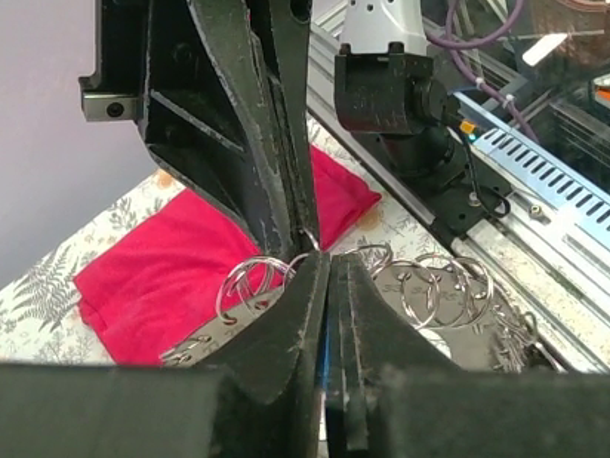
[request] Out of the spot at pixel x=33, y=30 and the spot at pixel x=249, y=60, which one is the farther away? Answer in a sentence.
[reply] The spot at pixel x=33, y=30 sits farther back.
[request] Out of the spot at pixel x=515, y=54 and the spot at pixel x=101, y=65, which one is the farther away? Answer in a sentence.
[reply] The spot at pixel x=515, y=54 sits farther back.
[request] Out of the spot at pixel x=481, y=236 and the spot at pixel x=156, y=246, which one is the farther away? Answer in a sentence.
[reply] The spot at pixel x=156, y=246 sits farther back.
[request] Distance from camera to the spot at pixel x=113, y=240: does it exceed 100 cm? (Y/N)
[reply] N
[request] Give me the direct distance from the spot at pixel x=481, y=236 to the spot at pixel x=249, y=60. In centimeters, please. Round it. Tell me briefly.
[reply] Roughly 39 cm in a straight line.
